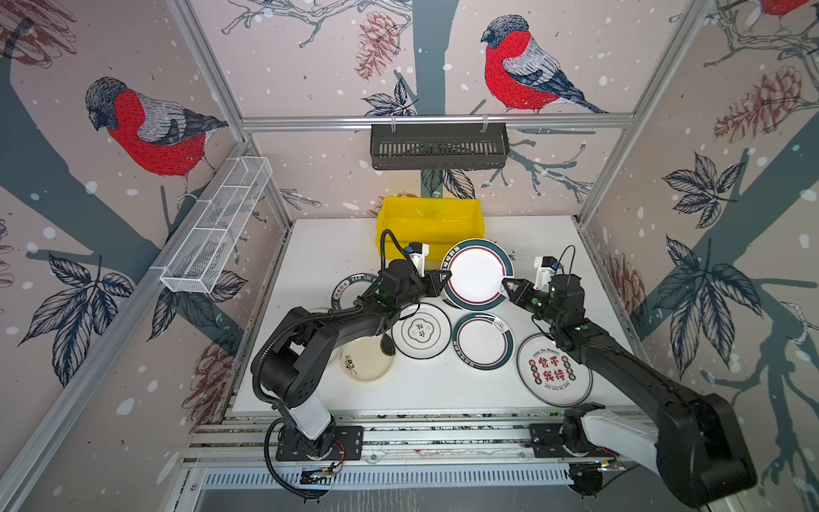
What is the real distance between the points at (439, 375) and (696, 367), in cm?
62.8
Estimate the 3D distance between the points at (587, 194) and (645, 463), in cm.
95.3
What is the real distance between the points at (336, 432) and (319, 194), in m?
0.824
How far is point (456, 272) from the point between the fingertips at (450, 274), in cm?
1.9
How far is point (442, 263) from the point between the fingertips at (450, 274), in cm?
3.8
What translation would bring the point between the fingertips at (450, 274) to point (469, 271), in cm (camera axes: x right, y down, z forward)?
5.4, -0.7, 0.3
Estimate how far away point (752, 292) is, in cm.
61.7
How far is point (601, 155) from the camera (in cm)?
108.3
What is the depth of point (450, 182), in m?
1.178
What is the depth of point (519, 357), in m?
0.867
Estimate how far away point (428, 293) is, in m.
0.795
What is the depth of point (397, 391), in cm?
82.6
